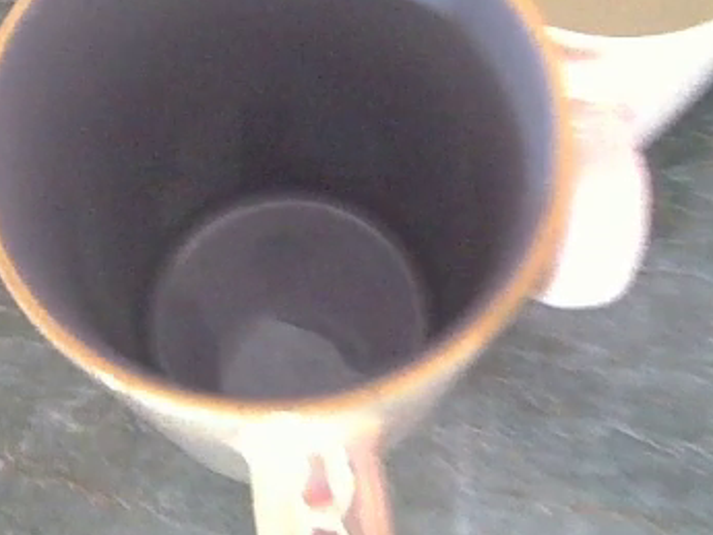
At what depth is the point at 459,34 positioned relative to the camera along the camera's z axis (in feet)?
0.431

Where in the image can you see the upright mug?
[271,118]

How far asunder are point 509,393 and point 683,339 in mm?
51

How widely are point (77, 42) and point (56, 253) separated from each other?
0.033 m

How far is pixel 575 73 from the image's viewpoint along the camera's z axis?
14.1 cm

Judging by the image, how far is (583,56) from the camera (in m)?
0.139

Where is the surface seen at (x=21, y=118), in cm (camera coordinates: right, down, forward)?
(-4.9, -2.2, 11.8)

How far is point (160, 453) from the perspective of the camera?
8.33 inches

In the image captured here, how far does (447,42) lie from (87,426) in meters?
0.142

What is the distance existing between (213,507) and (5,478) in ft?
0.186

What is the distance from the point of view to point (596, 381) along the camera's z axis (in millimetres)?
224

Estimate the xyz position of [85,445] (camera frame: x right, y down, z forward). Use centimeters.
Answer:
(-7.3, 4.8, 21.1)

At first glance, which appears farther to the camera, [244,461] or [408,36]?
[408,36]

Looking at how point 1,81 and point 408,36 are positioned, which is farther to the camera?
point 408,36

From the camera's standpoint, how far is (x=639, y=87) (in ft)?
0.469

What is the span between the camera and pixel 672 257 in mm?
238

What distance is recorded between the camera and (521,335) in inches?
8.97

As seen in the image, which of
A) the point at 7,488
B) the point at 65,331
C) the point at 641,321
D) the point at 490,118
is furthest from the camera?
the point at 641,321
